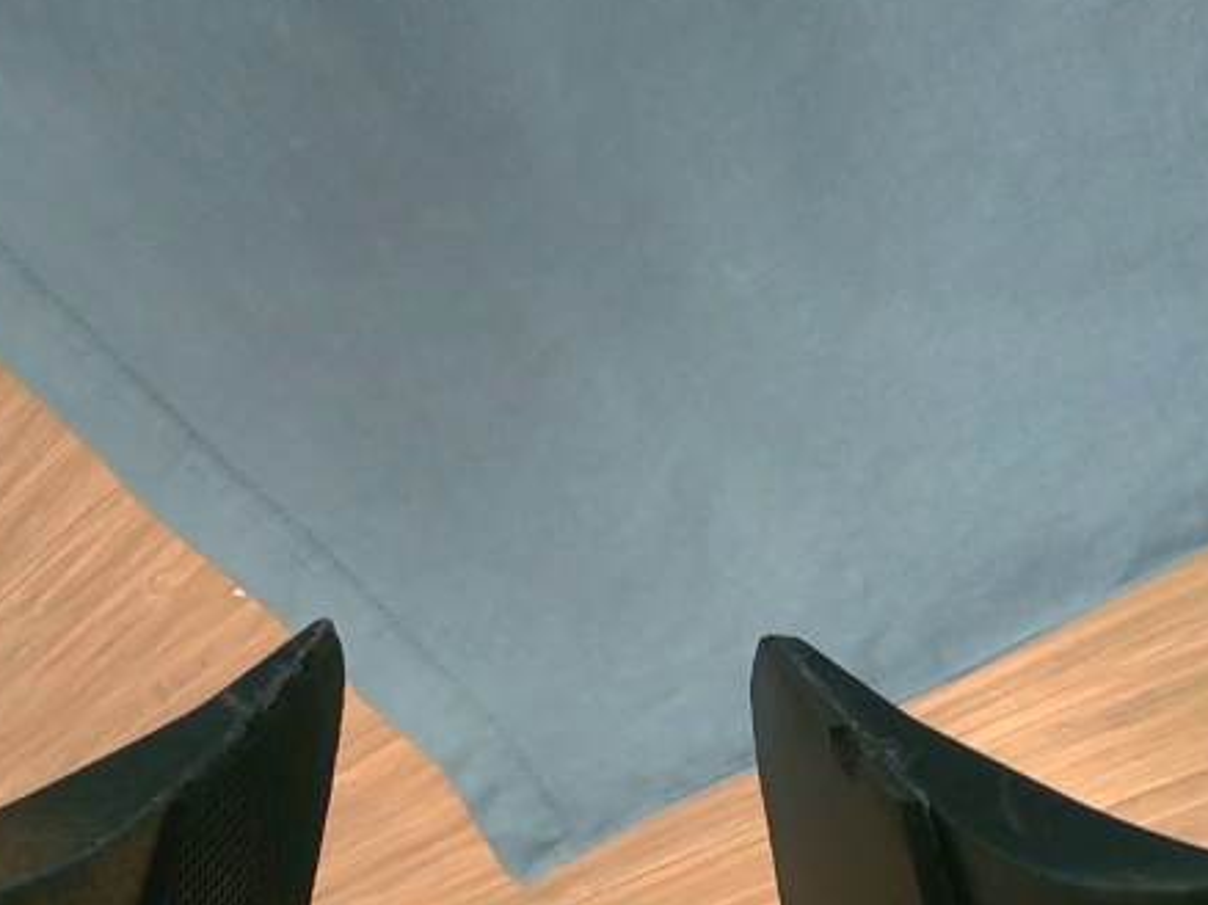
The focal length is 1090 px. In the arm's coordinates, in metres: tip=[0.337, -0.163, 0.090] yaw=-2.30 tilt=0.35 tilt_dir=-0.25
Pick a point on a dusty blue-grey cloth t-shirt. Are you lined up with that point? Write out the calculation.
Dusty blue-grey cloth t-shirt: pixel (597, 263)
Where the gripper would land: (623, 401)
Gap right in the picture: about -0.005 m
Gap up in the picture: about 0.028 m
Picture right, in the arm's axes = (cos(yaw), sin(yaw)) = (cos(-2.30), sin(-2.30)) = (-0.666, -0.746)
Picture up, in the arm's axes = (-sin(yaw), cos(yaw)) = (0.746, -0.666)
Move = gap right * picture right + gap up * picture up = -0.005 * (-0.666, -0.746) + 0.028 * (0.746, -0.666) = (0.024, -0.015) m
Target = tip + move = (0.337, -0.163) + (0.024, -0.015) = (0.361, -0.178) m
Length of the move = sqrt(0.024^2 + (-0.015)^2) = 0.028 m
Lined up (within 0.02 m)? 0.028 >= 0.02, so no
